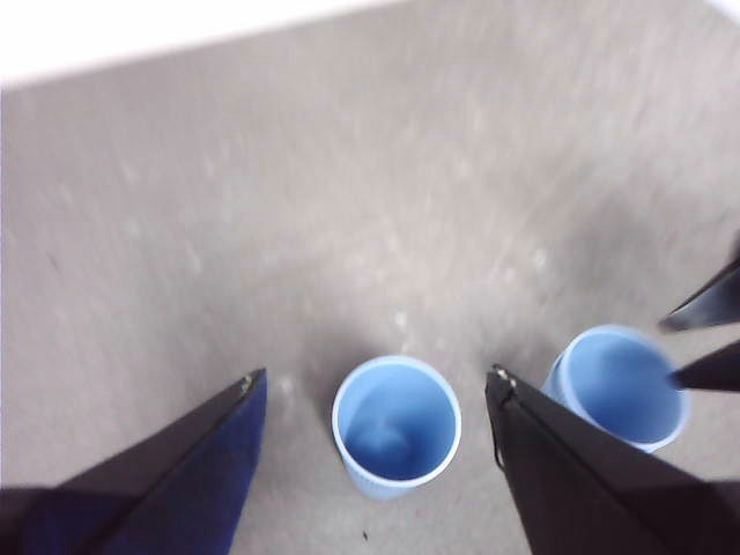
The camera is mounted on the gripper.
For this photo, is the single blue cup located at (396, 422) or the surface at (590, 433) closer to the camera?
A) the single blue cup located at (396, 422)
B) the surface at (590, 433)
B

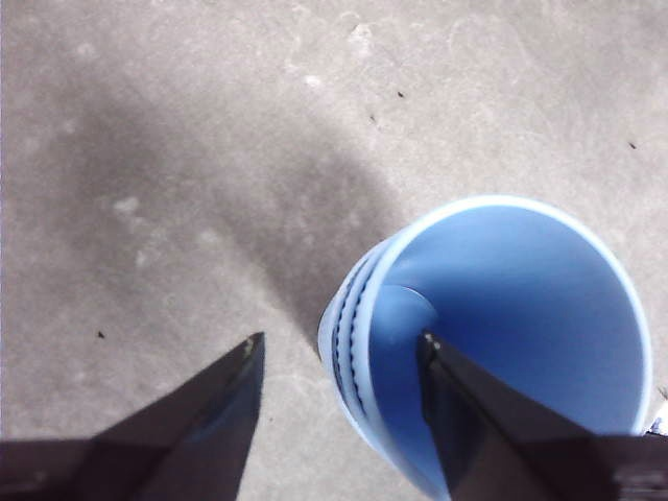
For this photo, is the surface at (39, 124) or the top cup located at (522, 302) closer to the camera?
A) the top cup located at (522, 302)
B) the surface at (39, 124)
A

